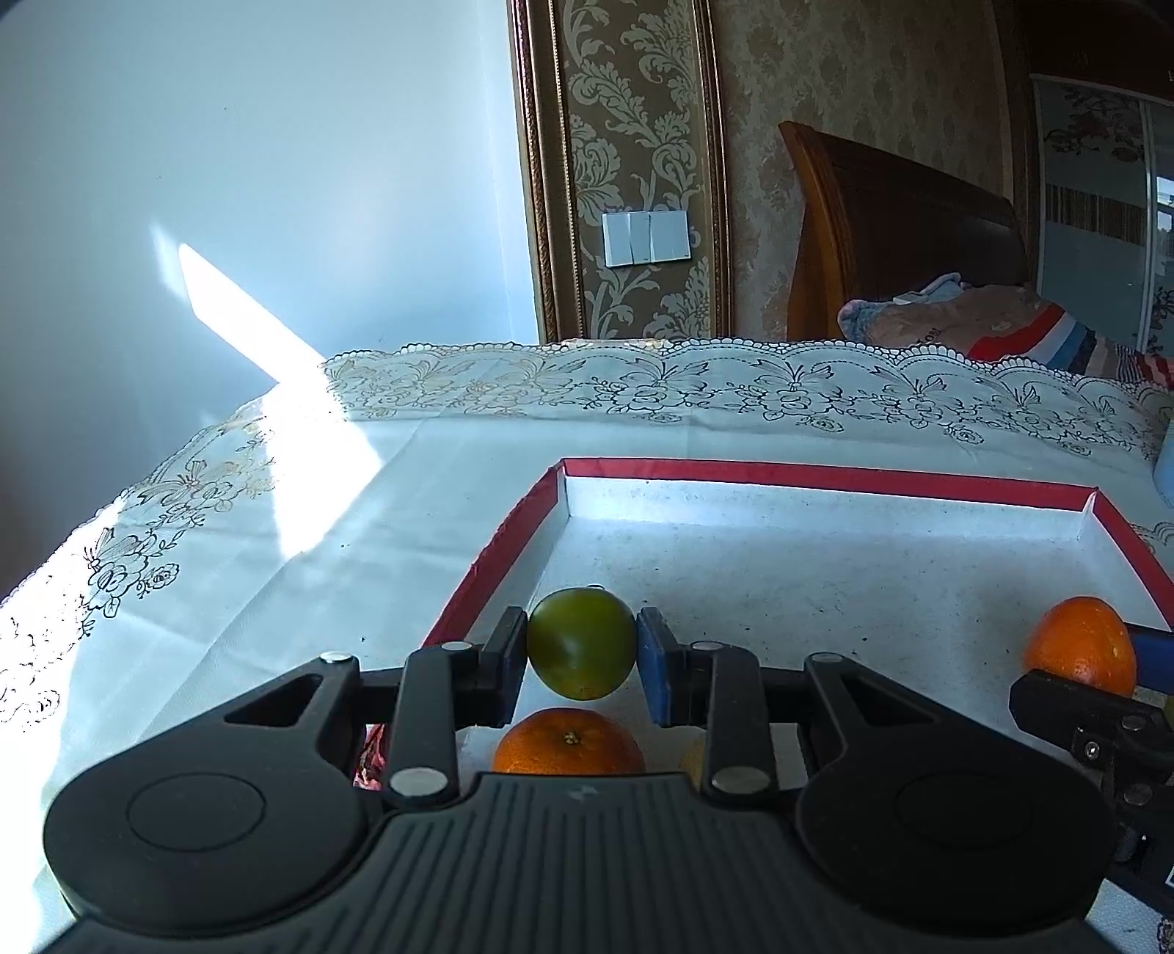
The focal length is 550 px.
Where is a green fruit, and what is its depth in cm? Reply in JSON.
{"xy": [580, 634], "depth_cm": 14.6}
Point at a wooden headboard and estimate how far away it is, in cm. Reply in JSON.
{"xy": [890, 223], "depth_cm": 109.2}
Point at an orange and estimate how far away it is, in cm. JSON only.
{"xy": [552, 740], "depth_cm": 13.7}
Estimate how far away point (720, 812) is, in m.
0.052
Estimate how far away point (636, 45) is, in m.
0.690
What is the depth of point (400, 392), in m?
0.507
